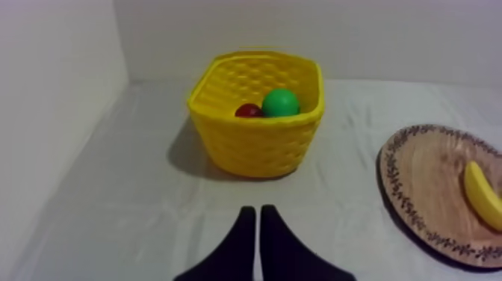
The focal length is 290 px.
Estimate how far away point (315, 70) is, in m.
0.48
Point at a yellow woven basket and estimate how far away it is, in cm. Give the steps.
Position in the image: (254, 142)
Opposite edges: (190, 114), (323, 114)
Size in pixels = 323 - 190 = 133 px
Physical size ≈ 17.9 cm
Depth = focal length * physical size / size in pixels = 290 * 17.9 / 133 = 39.0 cm
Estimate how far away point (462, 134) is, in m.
0.49
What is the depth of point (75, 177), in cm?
45.7
